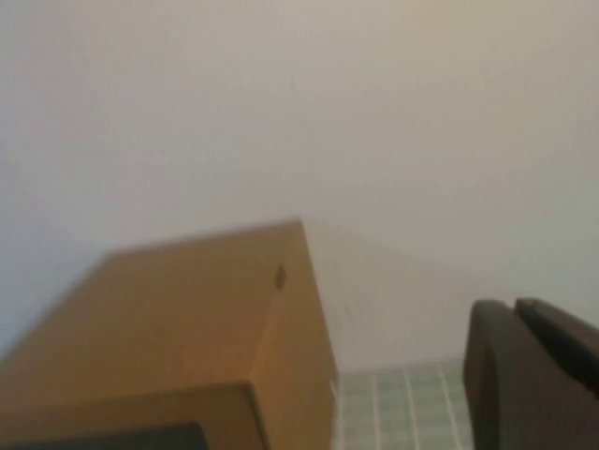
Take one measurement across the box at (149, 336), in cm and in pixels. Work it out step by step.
Physical size ≈ 37.3 cm
Edges: (27, 336), (328, 336)
Size in pixels = 328 - 27 = 301 px
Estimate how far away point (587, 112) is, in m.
0.652
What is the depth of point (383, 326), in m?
0.810
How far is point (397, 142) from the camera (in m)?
0.679
